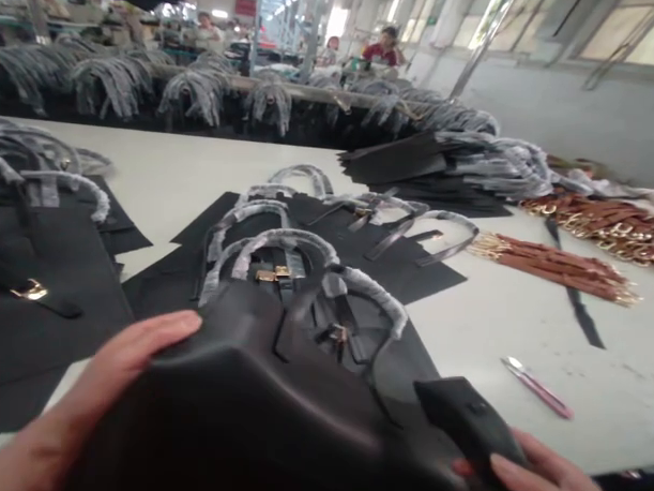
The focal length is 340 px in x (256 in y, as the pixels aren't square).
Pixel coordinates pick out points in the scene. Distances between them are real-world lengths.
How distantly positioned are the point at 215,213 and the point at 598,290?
0.837m

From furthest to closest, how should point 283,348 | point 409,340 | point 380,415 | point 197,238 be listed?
point 197,238, point 409,340, point 380,415, point 283,348

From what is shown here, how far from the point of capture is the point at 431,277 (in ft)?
2.198

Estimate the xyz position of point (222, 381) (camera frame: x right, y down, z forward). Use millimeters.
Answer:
(-75, 127, 240)

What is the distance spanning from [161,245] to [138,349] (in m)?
0.419

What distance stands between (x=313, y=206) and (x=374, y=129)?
1.336 meters

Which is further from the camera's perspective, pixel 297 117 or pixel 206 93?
pixel 297 117

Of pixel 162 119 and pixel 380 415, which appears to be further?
pixel 162 119

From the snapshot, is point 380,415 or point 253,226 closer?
point 380,415

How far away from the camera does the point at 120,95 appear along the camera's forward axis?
1.120 m

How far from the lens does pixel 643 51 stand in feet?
9.424

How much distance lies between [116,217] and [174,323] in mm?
487

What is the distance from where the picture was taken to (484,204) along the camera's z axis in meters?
1.052

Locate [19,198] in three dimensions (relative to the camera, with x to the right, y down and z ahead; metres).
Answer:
(-0.483, -0.098, 0.490)

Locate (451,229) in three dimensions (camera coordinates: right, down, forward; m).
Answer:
(0.302, -0.055, 0.850)

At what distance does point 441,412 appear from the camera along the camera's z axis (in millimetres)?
341

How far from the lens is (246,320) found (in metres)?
0.274

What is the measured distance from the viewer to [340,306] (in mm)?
519

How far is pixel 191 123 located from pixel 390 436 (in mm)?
1389

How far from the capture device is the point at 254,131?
148.6cm

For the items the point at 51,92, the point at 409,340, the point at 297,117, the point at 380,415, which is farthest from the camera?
the point at 297,117

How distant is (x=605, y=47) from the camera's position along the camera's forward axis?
3.105m

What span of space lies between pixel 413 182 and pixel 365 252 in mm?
469
